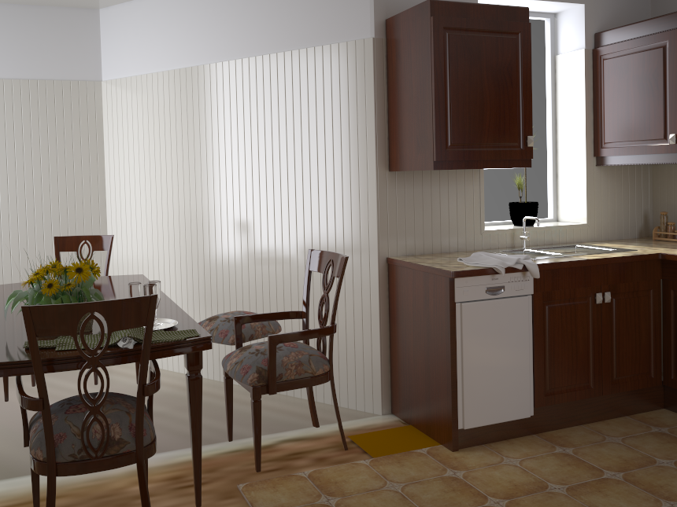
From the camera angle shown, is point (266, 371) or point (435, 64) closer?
point (266, 371)

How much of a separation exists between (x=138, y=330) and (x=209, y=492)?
39.6 inches

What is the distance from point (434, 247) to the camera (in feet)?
12.2

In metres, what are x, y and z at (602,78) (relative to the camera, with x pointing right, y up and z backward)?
(1.52, 1.01, -3.99)

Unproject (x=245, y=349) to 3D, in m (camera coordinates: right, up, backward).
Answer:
(-0.36, -0.36, -2.67)

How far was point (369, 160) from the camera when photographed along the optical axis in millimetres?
3564

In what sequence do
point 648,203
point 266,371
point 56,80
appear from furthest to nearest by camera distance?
1. point 56,80
2. point 648,203
3. point 266,371

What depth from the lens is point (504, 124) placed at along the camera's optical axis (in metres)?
3.29

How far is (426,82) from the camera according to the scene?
10.4 feet

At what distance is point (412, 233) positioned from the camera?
3.67 m

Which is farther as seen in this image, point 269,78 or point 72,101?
point 72,101

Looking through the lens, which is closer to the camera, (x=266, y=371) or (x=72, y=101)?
(x=266, y=371)

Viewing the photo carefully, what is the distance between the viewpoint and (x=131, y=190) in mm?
4639

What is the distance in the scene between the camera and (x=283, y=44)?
3.81 m

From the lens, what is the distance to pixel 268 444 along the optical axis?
10.9ft

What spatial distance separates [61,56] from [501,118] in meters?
3.05

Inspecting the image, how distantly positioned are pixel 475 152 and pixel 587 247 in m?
1.04

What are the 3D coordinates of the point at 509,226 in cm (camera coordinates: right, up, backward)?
(99, 16, -404)

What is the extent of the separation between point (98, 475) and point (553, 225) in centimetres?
274

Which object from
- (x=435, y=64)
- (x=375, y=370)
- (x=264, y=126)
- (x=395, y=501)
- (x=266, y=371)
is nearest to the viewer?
(x=266, y=371)

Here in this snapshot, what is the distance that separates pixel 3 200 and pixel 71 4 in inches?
54.7

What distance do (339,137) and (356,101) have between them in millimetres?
214

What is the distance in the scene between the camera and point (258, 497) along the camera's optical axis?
277cm
